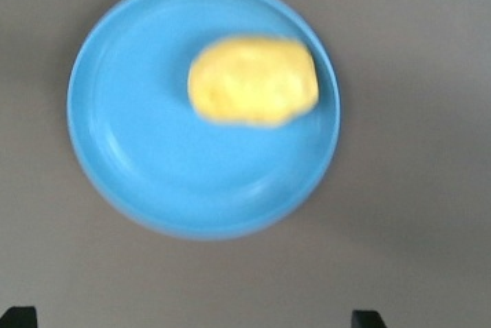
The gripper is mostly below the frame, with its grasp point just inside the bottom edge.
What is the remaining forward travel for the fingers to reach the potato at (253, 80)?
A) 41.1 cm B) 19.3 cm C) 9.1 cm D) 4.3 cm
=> B
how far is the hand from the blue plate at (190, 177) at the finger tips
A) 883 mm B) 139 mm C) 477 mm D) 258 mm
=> D
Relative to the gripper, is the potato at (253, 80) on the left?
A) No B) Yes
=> A
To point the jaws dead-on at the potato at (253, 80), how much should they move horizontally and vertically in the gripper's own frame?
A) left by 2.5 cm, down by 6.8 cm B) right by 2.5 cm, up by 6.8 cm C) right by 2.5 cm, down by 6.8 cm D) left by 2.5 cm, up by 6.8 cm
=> B
